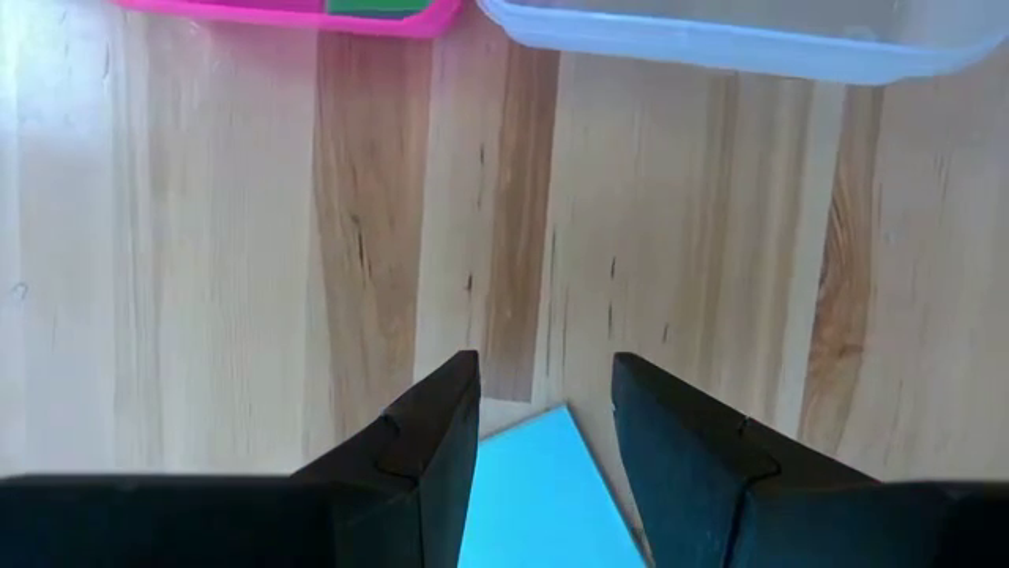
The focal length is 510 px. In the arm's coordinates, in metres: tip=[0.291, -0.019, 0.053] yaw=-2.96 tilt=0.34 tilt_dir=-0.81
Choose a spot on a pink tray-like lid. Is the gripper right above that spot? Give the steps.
Pink tray-like lid: pixel (415, 29)
Going straight down, the gripper lands at: (576, 332)
Offset right in the picture ≈ -0.049 m
Offset up in the picture ≈ 0.097 m
Picture right, in the arm's axes = (cos(yaw), sin(yaw)) = (cos(-2.96), sin(-2.96)) = (-0.984, -0.181)
Picture up, in the arm's axes = (-sin(yaw), cos(yaw)) = (0.181, -0.984)
Move = offset right × picture right + offset up × picture up = -0.049 × (-0.984, -0.181) + 0.097 × (0.181, -0.984) = (0.066, -0.087) m
Target = tip + move = (0.291, -0.019) + (0.066, -0.087) = (0.357, -0.106) m
Distance to move = √(0.066² + (-0.087)²) = 0.109 m
Lined up (within 0.02 m)? 0.109 ≥ 0.02, so no
